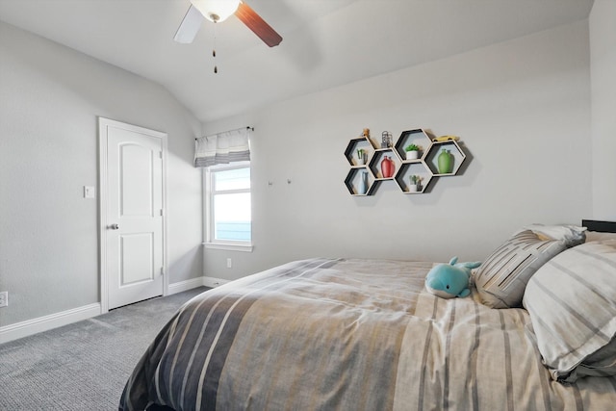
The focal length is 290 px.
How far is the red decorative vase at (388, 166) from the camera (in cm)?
284.2
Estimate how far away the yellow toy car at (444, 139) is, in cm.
254.9
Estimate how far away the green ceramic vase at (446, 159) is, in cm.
255.7
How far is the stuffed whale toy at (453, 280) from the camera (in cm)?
139.9
